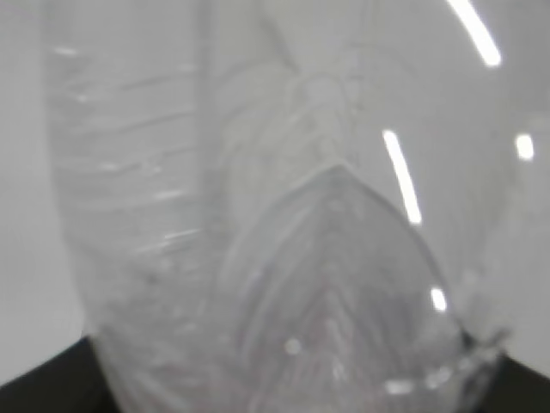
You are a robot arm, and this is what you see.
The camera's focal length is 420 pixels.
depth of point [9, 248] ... 37.5 cm
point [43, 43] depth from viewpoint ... 37.9 cm
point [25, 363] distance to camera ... 41.0 cm
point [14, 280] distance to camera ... 38.4 cm
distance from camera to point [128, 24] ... 42.0 cm
